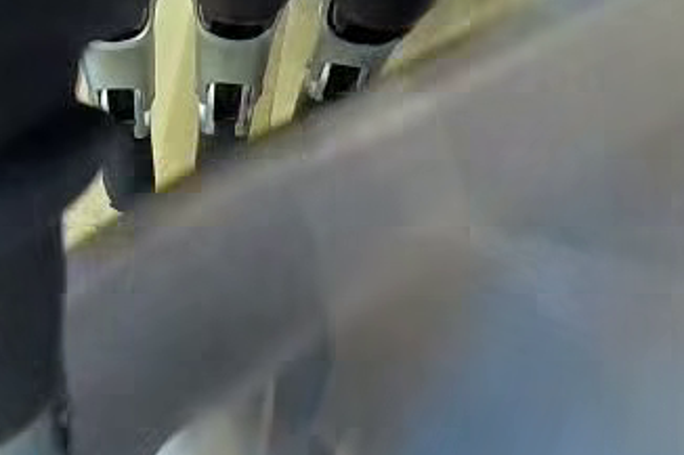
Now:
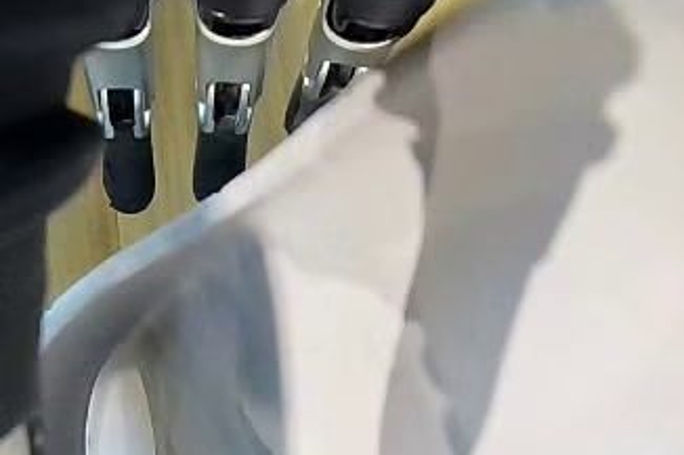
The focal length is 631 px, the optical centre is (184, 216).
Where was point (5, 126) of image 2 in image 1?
on the gripper
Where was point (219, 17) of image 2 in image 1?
on the gripper
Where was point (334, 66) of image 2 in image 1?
on the gripper
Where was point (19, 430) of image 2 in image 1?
on the gripper
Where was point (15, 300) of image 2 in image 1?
on the gripper
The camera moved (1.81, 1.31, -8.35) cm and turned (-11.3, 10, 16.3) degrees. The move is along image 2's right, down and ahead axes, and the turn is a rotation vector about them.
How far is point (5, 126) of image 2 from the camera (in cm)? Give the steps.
Same point in image 1: it moves with the camera, so can't triangulate
Depth ≈ 5.3 cm
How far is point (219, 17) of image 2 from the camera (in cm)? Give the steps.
Same point in image 1: it moves with the camera, so can't triangulate
Depth ≈ 11.2 cm
